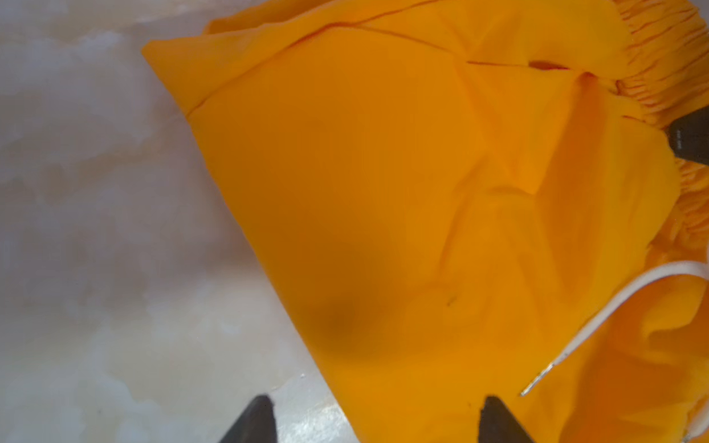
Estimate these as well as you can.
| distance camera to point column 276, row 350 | 18 cm |
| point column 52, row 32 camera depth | 15 cm |
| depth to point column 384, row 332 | 14 cm |
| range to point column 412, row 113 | 14 cm |
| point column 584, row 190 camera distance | 16 cm |
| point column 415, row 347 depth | 14 cm |
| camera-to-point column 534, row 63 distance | 15 cm |
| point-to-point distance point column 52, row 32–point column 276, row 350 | 15 cm |
